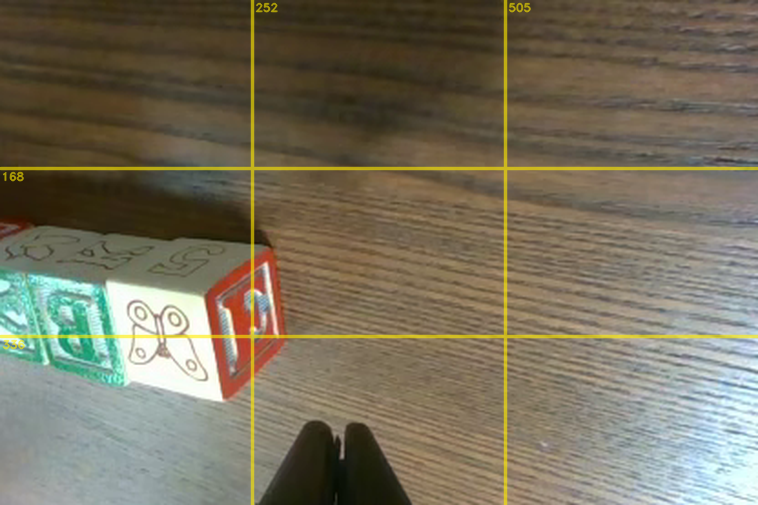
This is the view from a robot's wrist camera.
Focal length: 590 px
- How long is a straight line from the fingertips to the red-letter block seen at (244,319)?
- 5.7 centimetres
